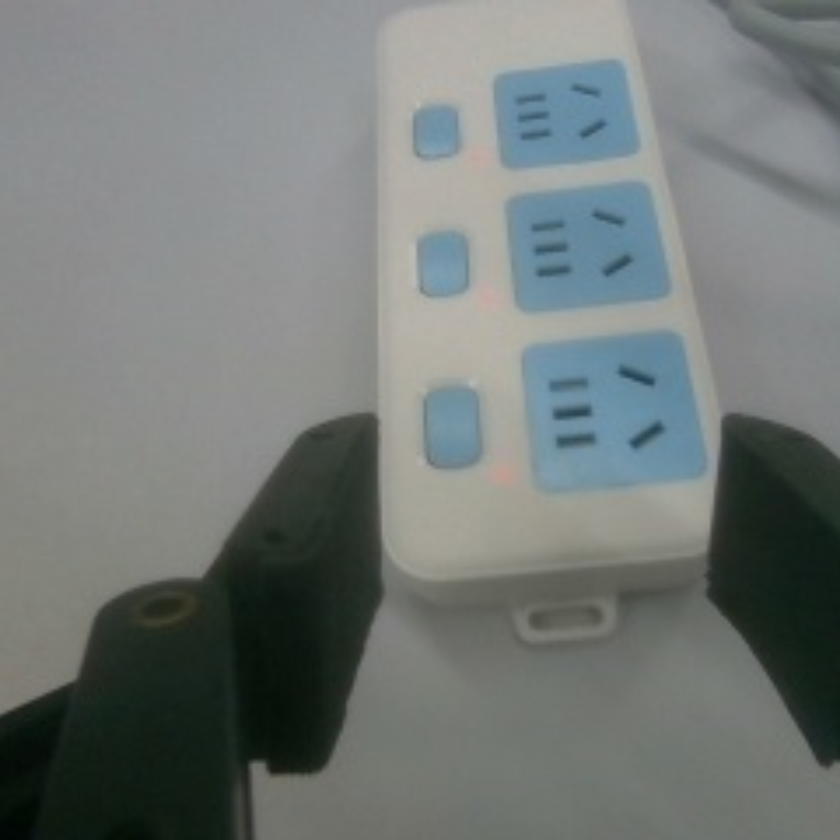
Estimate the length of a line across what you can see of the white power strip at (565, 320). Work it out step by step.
Real span ~ 7.0 cm
Endpoints: (379, 320), (694, 320)
Apparent span = 694 - 379 = 315 px
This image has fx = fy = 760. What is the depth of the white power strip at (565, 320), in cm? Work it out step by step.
Depth = focal length * real span / apparent span = 760 * 7.0 / 315 = 16.9 cm
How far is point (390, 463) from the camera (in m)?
0.158
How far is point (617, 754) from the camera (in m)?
0.157
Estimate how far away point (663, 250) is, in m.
0.172
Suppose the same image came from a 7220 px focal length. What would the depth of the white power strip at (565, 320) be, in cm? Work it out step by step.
Depth = focal length * real span / apparent span = 7220 * 7.0 / 315 = 160.4 cm
